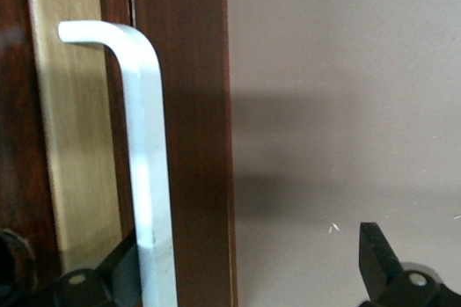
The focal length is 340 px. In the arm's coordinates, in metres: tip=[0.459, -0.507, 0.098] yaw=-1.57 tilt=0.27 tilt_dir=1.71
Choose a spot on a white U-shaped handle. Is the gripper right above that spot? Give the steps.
White U-shaped handle: at (134, 51)
Where the gripper would land: (305, 172)
Offset right in the image ≈ -0.026 m
Offset up in the image ≈ 0.089 m
Image right, in the arm's axes = (cos(yaw), sin(yaw)) = (cos(-1.57), sin(-1.57)) = (0.001, -1.000)
Image up, in the arm's axes = (-sin(yaw), cos(yaw)) = (1.000, 0.001)
Move = offset right × image right + offset up × image up = -0.026 × (0.001, -1.000) + 0.089 × (1.000, 0.001) = (0.089, 0.026) m
New position = tip + move = (0.459, -0.507) + (0.089, 0.026) = (0.548, -0.481) m
Length of the move = √(0.089² + 0.026²) = 0.093 m
Lined up (within 0.02 m)? 0.093 ≥ 0.02, so no
